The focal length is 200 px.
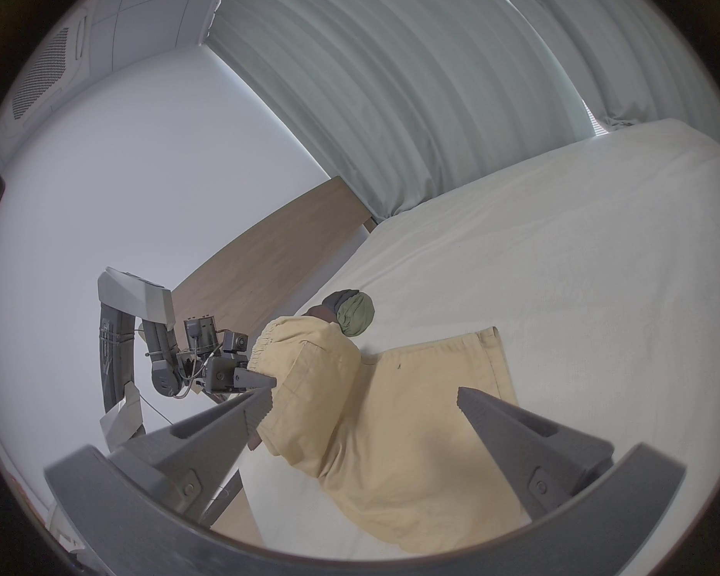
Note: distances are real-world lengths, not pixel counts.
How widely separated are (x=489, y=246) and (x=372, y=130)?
3.492ft

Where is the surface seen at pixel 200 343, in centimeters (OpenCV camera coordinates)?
(-23.6, 8.2, 24.3)

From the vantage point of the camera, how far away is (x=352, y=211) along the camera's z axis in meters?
1.35

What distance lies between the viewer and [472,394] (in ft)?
0.25

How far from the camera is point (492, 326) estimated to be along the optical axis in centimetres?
25.6

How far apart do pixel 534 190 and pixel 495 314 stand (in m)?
0.48

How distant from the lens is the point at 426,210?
3.230 feet

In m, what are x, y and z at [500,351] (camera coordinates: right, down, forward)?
(0.181, 0.082, 0.218)

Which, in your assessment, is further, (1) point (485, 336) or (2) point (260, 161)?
(2) point (260, 161)

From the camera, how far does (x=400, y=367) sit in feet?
1.05

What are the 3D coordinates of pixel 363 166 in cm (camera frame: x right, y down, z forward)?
(2.0, -81.6, 121.9)

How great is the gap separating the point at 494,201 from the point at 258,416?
0.77 m

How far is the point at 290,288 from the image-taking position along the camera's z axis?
101.0 centimetres

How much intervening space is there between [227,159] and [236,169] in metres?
0.10

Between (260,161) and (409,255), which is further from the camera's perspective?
(260,161)

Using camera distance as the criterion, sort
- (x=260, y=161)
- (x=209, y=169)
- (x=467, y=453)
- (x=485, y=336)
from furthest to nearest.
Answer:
(x=260, y=161), (x=209, y=169), (x=485, y=336), (x=467, y=453)

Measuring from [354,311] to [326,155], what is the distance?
48.73 inches

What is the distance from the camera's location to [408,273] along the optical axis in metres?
0.56

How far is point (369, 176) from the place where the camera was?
1.25 metres

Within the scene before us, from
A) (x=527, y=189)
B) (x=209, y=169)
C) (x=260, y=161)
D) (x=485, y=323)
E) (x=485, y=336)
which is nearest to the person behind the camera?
(x=485, y=336)

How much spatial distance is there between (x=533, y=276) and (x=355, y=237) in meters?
1.19

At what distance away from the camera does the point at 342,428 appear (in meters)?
0.27

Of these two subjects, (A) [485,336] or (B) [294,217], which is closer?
(A) [485,336]
